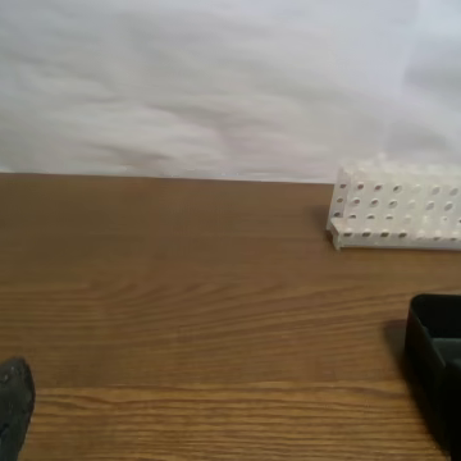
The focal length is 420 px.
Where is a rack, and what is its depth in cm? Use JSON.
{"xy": [414, 208], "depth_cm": 47.6}
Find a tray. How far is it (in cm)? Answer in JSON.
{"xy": [433, 365], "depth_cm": 29.7}
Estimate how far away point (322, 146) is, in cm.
62.1
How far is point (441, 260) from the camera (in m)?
0.482
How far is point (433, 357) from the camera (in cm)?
29.7
